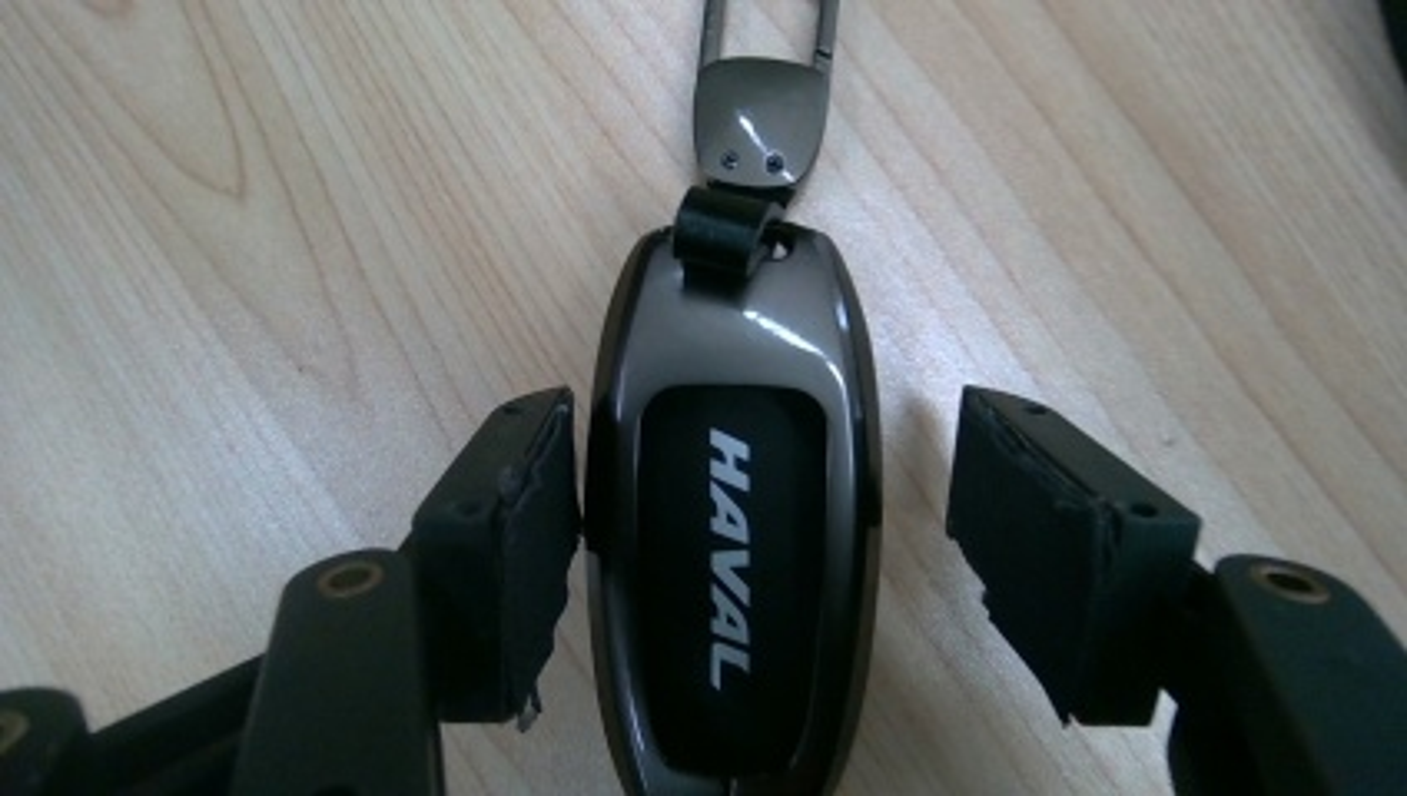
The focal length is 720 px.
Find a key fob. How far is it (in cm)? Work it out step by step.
Position in the image: (735, 406)
Edges: (585, 500), (877, 500)
Size in the image = 877 - 585 = 292 px
Physical size ≈ 3.4 cm
Distance from the camera = focal length × physical size / size in the image = 720 × 3.4 / 292 = 8.4 cm
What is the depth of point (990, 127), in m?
0.12
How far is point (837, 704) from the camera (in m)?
0.08
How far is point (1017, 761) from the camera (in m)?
0.11
